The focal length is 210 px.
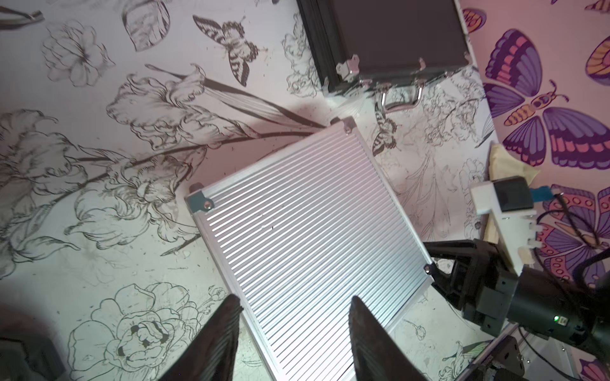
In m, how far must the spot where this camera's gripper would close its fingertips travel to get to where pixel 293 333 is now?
0.126

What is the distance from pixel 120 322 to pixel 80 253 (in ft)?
0.232

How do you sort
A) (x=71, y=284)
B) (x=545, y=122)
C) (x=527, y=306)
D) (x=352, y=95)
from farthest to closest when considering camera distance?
(x=545, y=122)
(x=352, y=95)
(x=527, y=306)
(x=71, y=284)

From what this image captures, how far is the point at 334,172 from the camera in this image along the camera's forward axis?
0.797ft

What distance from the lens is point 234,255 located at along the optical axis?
187 mm

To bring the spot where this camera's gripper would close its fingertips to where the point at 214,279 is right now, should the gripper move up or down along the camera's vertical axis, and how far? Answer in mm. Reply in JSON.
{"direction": "down", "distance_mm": 45}

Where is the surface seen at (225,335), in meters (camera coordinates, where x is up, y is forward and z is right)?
(-0.046, 0.070, -0.023)

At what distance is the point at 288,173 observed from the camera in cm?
22.1

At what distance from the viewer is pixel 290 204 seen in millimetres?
216

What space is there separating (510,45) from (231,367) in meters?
0.735

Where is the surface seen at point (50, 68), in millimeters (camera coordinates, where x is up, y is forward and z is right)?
(106, 203, -232)

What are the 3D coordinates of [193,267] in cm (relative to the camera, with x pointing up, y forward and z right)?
(-8.2, 22.9, -10.8)

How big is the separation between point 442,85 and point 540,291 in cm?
38.9

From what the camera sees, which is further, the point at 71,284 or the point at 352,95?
the point at 352,95

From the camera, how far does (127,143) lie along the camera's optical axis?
0.219 metres

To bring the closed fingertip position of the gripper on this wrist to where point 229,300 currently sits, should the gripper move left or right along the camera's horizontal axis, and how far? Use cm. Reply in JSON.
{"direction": "left", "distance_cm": 2.6}

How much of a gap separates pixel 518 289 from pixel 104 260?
41.0 cm

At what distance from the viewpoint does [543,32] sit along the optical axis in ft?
1.420

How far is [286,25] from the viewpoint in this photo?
31.3 cm

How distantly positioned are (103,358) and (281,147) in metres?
0.266

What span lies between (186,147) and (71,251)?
0.134 m

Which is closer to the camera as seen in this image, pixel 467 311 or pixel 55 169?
pixel 55 169

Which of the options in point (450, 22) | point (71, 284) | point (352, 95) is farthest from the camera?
point (450, 22)

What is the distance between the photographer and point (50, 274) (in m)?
0.186

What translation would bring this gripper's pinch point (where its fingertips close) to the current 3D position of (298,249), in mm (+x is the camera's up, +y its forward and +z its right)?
(-7, 116, 3)

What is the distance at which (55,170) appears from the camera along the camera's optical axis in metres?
0.195

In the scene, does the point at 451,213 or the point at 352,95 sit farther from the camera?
the point at 451,213
